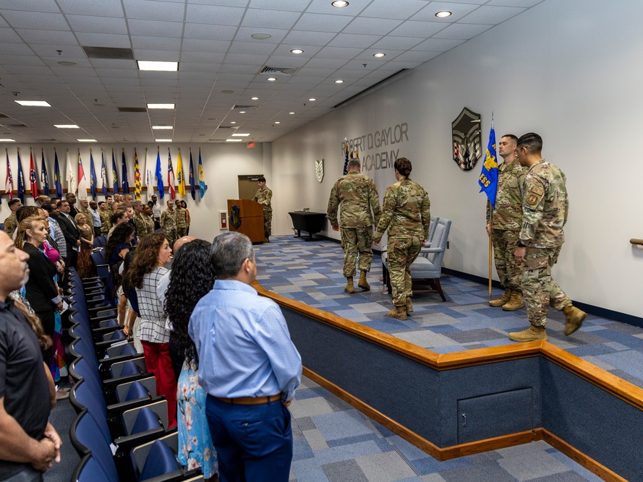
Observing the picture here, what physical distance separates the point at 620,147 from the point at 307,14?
3526mm

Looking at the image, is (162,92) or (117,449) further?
(162,92)

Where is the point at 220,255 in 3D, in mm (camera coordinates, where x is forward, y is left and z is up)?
(1861, 392, -56)

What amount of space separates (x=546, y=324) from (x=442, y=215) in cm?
328

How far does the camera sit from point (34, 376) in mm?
1458

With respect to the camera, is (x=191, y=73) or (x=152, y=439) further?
(x=191, y=73)

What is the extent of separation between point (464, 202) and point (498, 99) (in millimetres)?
1505

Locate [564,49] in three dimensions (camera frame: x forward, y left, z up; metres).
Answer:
(5.05, -2.56, 2.02)

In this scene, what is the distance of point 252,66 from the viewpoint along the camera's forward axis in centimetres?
746

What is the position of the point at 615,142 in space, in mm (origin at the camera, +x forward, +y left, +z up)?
(4565, -2806, 938)

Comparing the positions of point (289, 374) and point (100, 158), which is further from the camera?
point (100, 158)

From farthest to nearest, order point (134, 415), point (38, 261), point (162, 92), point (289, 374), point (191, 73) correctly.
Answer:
point (162, 92)
point (191, 73)
point (38, 261)
point (134, 415)
point (289, 374)

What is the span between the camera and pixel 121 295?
12.5 feet

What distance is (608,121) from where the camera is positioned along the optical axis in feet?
15.2

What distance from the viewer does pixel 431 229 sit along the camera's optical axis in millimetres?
6941

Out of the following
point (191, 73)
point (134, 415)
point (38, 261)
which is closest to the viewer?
point (134, 415)

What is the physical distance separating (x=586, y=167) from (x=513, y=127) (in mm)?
1216

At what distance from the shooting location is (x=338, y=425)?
3313 mm

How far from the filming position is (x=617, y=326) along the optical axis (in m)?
4.49

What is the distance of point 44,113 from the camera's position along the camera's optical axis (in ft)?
35.5

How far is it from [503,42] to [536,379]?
178 inches

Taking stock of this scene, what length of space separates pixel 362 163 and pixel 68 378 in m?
7.50

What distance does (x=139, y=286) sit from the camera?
308 cm
